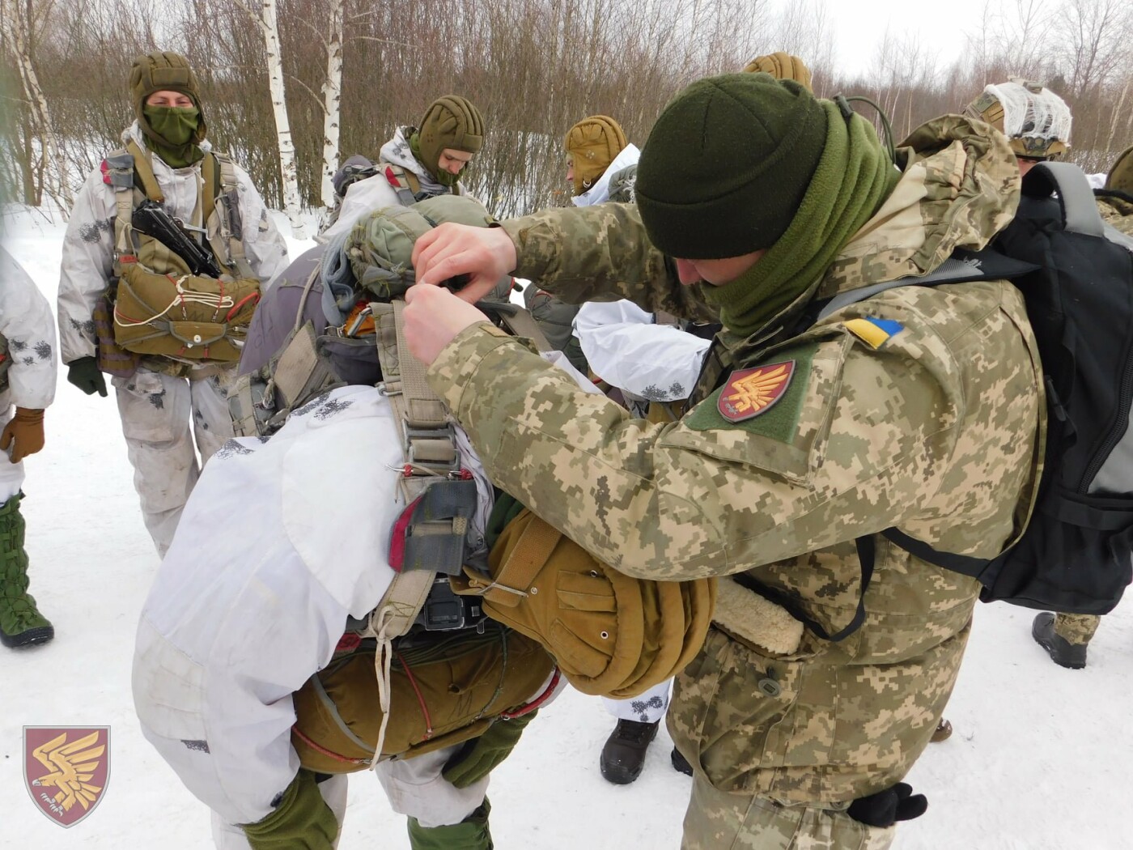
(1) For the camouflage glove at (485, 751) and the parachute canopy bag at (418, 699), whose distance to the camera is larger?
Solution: the camouflage glove
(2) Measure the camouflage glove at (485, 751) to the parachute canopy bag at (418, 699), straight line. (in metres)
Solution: ~0.29 m
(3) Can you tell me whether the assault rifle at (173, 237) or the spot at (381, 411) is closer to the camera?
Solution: the spot at (381, 411)
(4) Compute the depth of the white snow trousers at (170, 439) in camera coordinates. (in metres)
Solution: ~2.56 m
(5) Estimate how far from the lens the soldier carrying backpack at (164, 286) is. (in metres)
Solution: ~2.35 m
